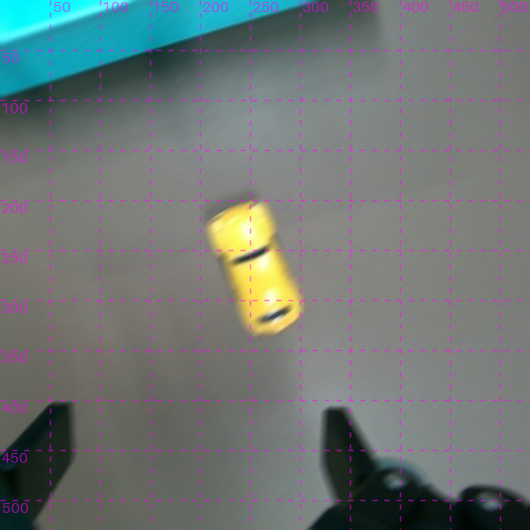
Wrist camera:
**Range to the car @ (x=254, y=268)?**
32.1 centimetres.

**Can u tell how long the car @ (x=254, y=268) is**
10.4 centimetres.

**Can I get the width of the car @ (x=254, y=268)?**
4.5 centimetres.

